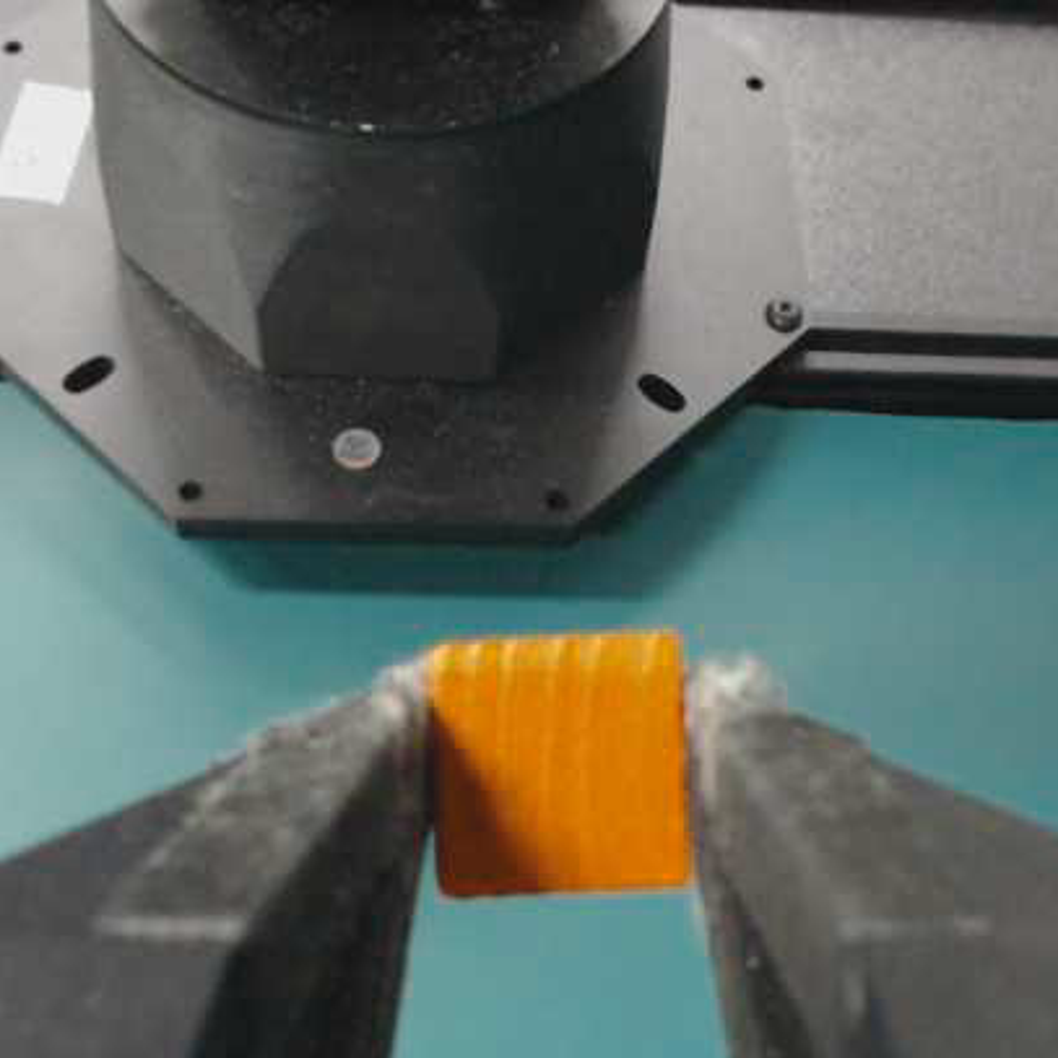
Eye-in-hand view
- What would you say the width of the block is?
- ~2.1cm
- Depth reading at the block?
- ~14.2cm
